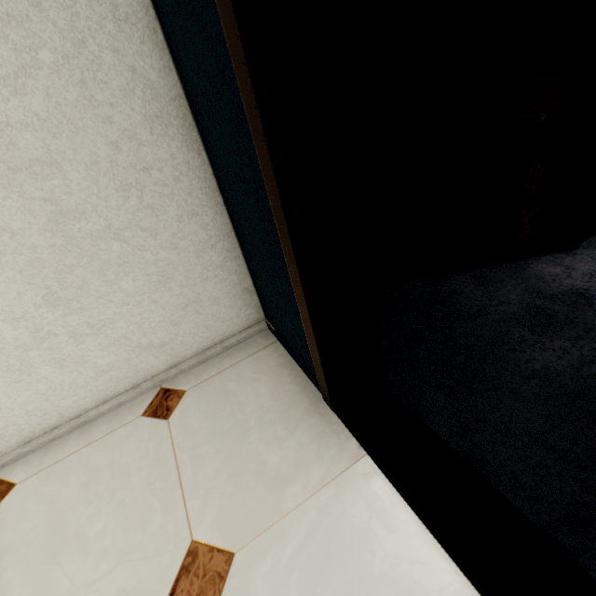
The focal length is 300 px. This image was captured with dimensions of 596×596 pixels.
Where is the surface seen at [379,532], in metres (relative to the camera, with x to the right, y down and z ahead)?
(0.24, 0.69, 0.88)

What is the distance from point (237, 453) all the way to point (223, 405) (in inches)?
9.9

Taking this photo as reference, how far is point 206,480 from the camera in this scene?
1111 millimetres

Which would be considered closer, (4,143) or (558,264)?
(4,143)

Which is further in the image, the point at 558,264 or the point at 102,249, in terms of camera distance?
the point at 558,264

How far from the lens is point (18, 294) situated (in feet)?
3.64

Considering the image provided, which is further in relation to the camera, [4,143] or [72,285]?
[72,285]

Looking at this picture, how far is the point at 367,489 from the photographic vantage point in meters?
0.98

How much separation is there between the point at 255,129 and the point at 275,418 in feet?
3.49

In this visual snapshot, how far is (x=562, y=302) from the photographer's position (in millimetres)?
1429

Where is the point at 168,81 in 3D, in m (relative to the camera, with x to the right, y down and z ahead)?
(-0.46, -0.77, 1.05)

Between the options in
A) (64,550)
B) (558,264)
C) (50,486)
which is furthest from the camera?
(558,264)

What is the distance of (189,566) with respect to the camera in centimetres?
91

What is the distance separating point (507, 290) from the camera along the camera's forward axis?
5.16 ft

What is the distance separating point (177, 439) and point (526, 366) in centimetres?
148

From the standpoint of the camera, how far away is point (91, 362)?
1348mm

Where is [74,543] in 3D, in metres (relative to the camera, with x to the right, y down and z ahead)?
(-0.78, 0.85, 1.03)

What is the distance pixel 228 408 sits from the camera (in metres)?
1.35

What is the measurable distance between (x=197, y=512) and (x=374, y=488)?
61cm

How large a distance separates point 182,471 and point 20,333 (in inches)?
32.8

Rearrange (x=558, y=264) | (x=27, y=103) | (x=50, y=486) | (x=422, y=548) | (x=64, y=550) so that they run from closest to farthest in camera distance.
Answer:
(x=422, y=548) < (x=27, y=103) < (x=64, y=550) < (x=50, y=486) < (x=558, y=264)

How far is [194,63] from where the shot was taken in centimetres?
87

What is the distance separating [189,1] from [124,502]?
5.15 ft
